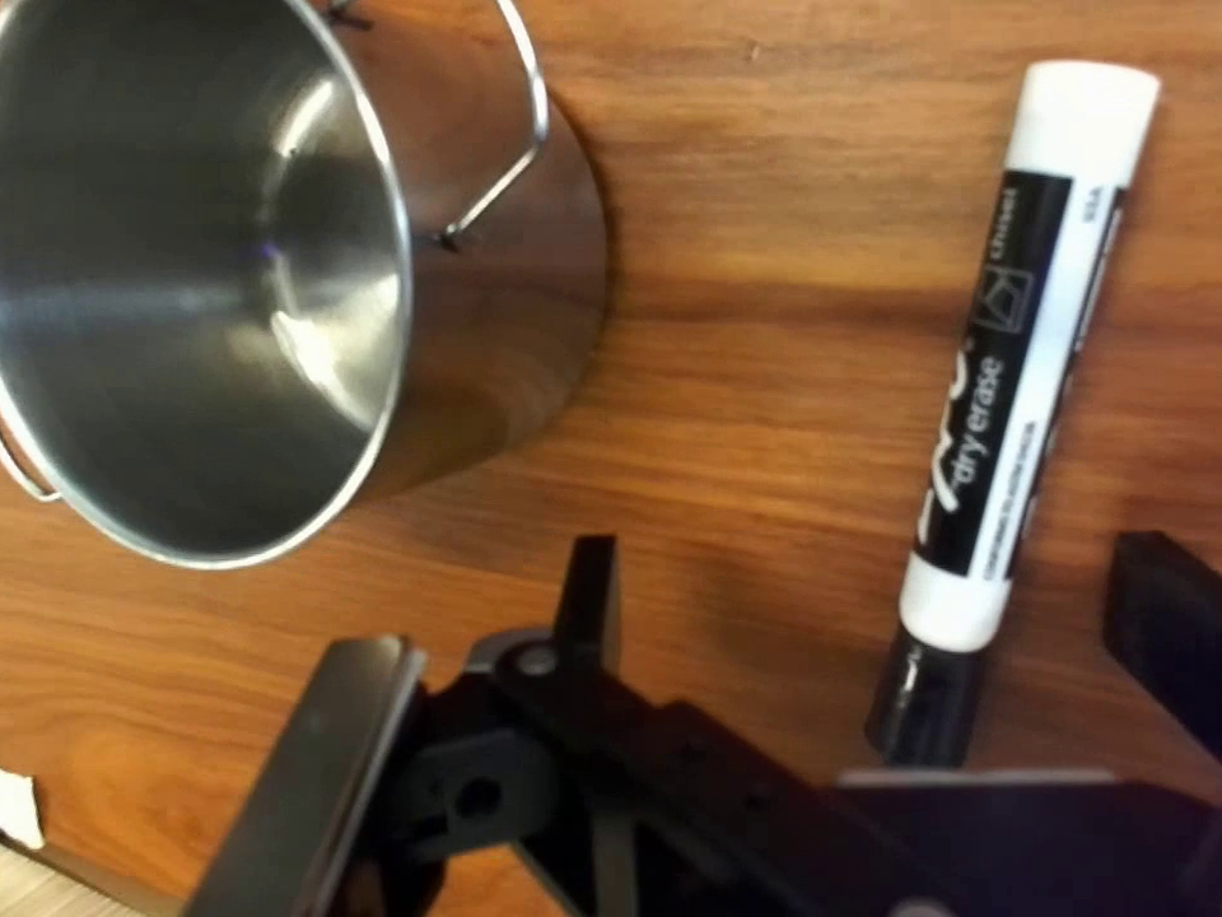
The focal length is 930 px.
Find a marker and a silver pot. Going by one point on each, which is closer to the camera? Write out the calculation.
Marker: at (1088, 99), depth ≈ 13.8 cm
Silver pot: at (279, 220), depth ≈ 21.7 cm
Comparison: 13.8 < 21.7
Closer to the camera: marker
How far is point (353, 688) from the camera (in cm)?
10.5
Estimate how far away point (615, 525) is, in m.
0.20
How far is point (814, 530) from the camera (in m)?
0.19
